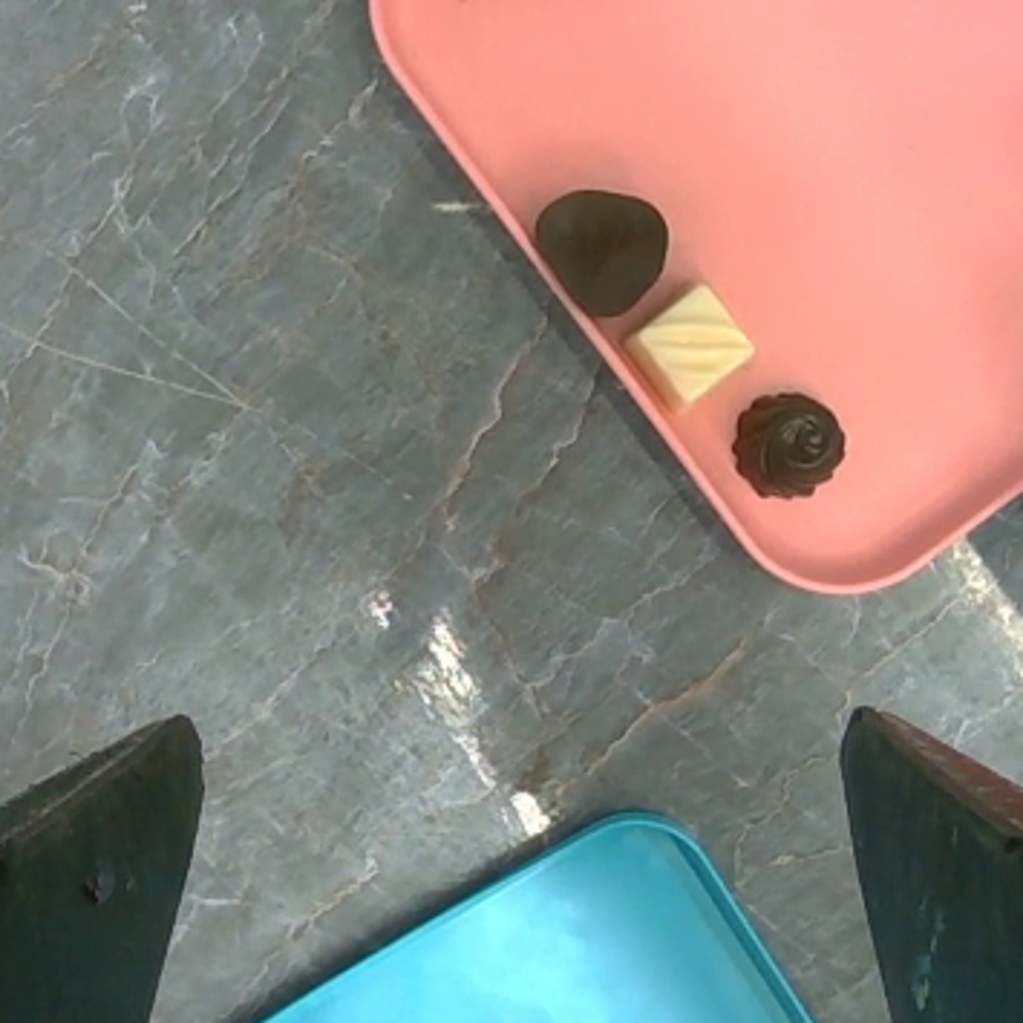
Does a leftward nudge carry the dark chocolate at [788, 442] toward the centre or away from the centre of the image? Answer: toward the centre
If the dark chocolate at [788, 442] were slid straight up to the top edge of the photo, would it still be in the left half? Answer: no
